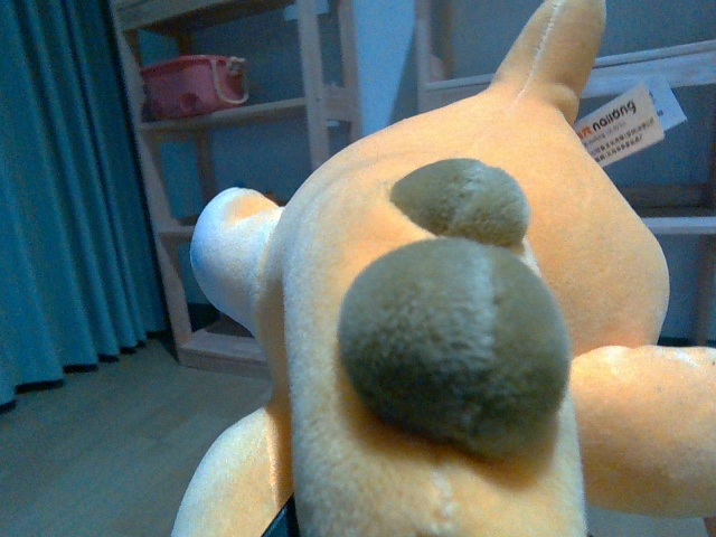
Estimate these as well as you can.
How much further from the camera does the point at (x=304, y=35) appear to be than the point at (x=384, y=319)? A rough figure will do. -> 845mm
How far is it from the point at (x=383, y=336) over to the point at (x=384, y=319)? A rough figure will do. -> 3mm
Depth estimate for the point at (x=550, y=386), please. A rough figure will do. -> 77mm
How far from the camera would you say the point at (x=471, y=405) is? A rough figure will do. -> 70mm
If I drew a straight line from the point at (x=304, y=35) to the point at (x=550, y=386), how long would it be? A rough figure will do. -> 998mm
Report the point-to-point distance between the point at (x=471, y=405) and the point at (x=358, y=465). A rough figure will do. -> 20mm
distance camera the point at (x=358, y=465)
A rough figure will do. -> 71mm
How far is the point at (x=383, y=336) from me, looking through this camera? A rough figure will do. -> 73mm
